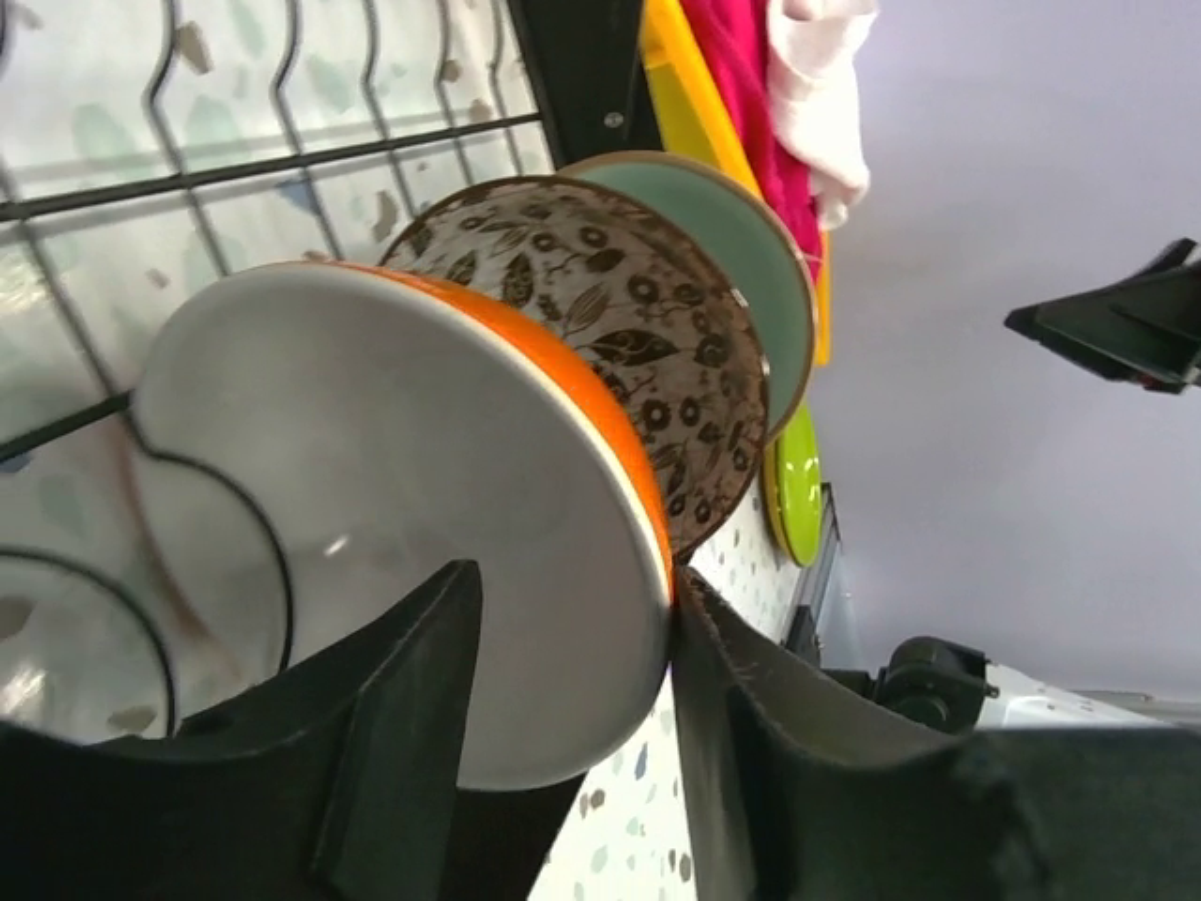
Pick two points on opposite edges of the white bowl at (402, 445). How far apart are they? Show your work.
True size ≈ 10.5 cm
Edges: (262, 269), (592, 762)
Apparent size = √((592 - 262)² + (762 - 269)²) = 593 px
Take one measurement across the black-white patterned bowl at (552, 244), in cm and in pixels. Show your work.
True size ≈ 10.2 cm
Edges: (471, 187), (754, 467)
Apparent size = √((754 - 471)² + (467 - 187)²) = 398 px
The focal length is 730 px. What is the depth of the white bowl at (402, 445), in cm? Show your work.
Depth = focal length × true size / apparent size = 730 × 10.5 / 593 = 12.9 cm
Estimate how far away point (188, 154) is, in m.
0.184
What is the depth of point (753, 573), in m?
0.577
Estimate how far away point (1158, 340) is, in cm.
40.5
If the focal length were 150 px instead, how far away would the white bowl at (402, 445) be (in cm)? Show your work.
Depth = focal length × true size / apparent size = 150 × 10.5 / 593 = 2.7 cm
